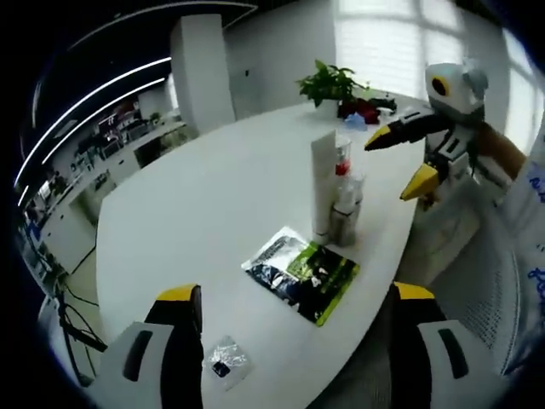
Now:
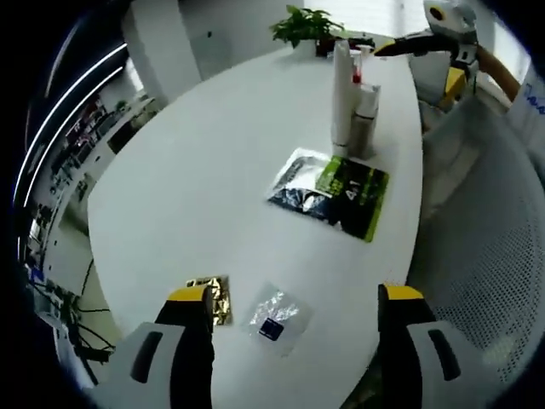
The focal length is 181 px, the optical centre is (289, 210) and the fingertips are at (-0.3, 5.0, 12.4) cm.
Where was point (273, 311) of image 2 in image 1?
[227, 356]
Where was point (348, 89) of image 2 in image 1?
[327, 185]
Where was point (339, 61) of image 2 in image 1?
[317, 157]
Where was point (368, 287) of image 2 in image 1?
[307, 363]
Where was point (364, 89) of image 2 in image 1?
[344, 185]
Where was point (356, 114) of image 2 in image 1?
[334, 208]
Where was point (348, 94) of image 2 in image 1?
[327, 189]
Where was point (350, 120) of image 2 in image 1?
[329, 212]
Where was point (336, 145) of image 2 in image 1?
[315, 233]
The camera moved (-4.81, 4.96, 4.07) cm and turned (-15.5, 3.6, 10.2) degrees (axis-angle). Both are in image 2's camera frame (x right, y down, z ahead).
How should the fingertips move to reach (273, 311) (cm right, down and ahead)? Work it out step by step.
Same point in image 1: (227, 356)
Lens distortion: too large to triangulate
Depth ≈ 17.6 cm
Right of the camera ≈ -1.8 cm
Down from the camera ≈ 11.1 cm
Offset = (right, down, depth) − fingertips = (-1.8, 11.1, 17.6) − (-0.3, 5.0, 12.4) = (-1.5, 6.1, 5.2) cm
Is that point where the fingertips would close? no
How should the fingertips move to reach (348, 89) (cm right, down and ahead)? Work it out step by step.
Same point in image 1: (327, 185)
Lens distortion: too large to triangulate
Depth ≈ 17.3 cm
Right of the camera ≈ 7.0 cm
Down from the camera ≈ -14.4 cm
Offset = (right, down, depth) − fingertips = (7.0, -14.4, 17.3) − (-0.3, 5.0, 12.4) = (7.3, -19.4, 4.9) cm
Is that point where the fingertips would close? no
